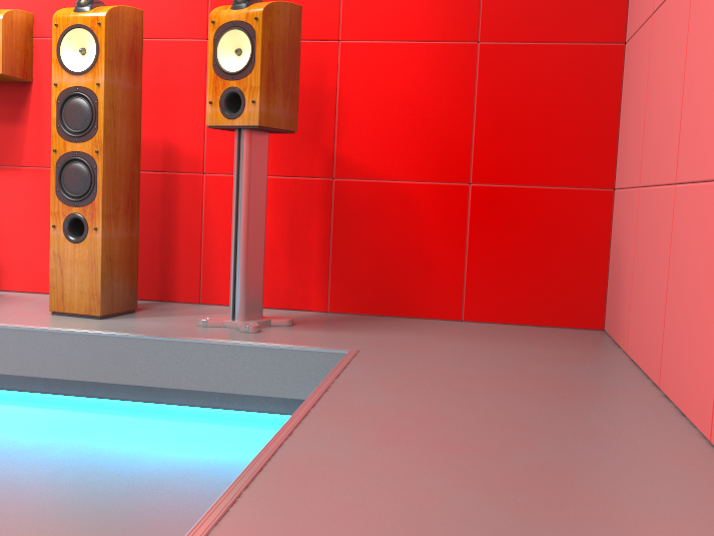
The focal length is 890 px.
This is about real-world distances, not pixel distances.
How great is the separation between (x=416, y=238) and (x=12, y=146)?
64.3 inches

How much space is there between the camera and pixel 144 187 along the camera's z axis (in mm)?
3397

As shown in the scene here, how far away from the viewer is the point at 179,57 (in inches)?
131

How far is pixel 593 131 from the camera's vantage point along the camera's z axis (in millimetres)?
3157

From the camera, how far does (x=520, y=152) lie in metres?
3.20

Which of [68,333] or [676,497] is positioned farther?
[68,333]

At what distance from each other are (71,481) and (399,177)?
5.54 feet

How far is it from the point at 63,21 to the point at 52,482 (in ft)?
5.12

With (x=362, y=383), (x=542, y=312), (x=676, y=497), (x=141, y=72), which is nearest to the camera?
(x=676, y=497)

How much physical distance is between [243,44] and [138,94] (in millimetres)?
486

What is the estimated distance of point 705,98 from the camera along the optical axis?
1.93 meters

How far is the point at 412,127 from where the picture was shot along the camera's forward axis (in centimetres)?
324

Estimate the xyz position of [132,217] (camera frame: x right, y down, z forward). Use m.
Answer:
(-0.77, -0.17, 3.03)

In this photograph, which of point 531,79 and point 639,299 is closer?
point 639,299

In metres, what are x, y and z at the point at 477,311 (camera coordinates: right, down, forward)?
(0.44, 0.16, 3.26)

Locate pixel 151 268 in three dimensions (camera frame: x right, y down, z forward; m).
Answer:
(-0.80, 0.00, 3.42)

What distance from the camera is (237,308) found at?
112 inches

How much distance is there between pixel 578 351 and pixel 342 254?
975 mm

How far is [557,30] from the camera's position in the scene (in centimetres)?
315

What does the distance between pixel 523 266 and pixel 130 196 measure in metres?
1.41

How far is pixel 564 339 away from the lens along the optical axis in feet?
9.71

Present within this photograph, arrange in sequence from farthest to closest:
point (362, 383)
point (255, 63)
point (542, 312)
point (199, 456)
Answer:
point (542, 312)
point (255, 63)
point (199, 456)
point (362, 383)
